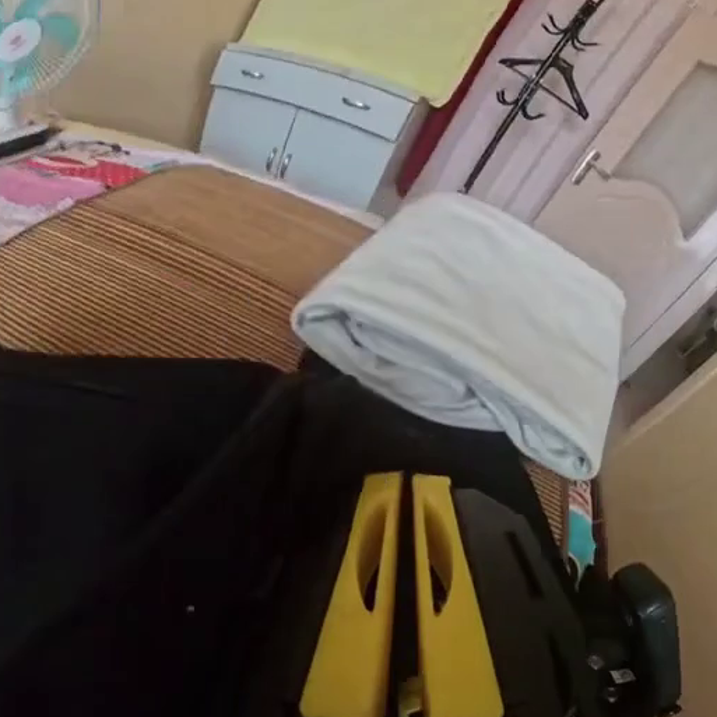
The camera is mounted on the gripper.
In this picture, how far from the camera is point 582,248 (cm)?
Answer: 192 centimeters
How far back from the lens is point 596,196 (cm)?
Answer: 177 centimeters
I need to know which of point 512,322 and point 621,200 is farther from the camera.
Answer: point 621,200
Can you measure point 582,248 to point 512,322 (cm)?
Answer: 200 centimeters
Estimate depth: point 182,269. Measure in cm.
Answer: 46 centimeters
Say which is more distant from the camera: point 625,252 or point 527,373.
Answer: point 625,252
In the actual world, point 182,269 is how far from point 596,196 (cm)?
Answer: 205 centimeters
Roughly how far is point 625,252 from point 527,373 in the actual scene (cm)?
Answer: 209 centimeters
